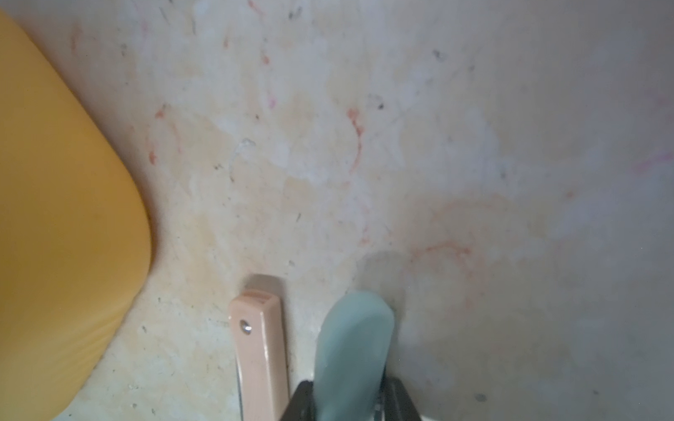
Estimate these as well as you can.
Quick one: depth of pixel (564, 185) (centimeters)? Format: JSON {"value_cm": 6.1}
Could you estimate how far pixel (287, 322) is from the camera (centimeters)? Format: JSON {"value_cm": 10.4}
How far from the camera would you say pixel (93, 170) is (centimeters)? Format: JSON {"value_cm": 10.8}
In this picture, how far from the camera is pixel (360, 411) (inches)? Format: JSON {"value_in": 3.2}
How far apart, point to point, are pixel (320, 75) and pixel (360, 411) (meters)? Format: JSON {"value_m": 0.092}
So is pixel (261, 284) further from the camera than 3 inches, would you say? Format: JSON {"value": true}
